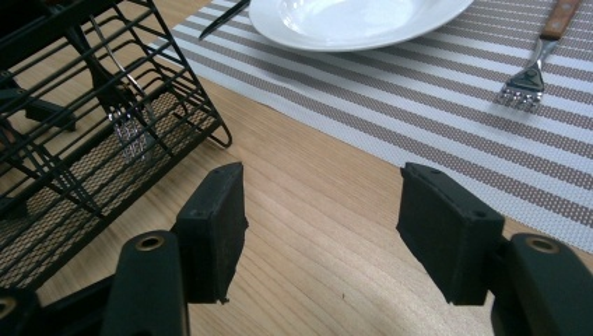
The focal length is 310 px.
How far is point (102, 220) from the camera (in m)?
0.186
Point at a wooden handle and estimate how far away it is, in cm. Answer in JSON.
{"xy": [562, 18], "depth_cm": 23.6}
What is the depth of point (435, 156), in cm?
19.9
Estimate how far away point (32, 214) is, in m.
0.250
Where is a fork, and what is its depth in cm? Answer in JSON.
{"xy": [522, 93], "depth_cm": 21.1}
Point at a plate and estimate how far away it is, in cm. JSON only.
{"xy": [308, 24], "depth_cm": 31.3}
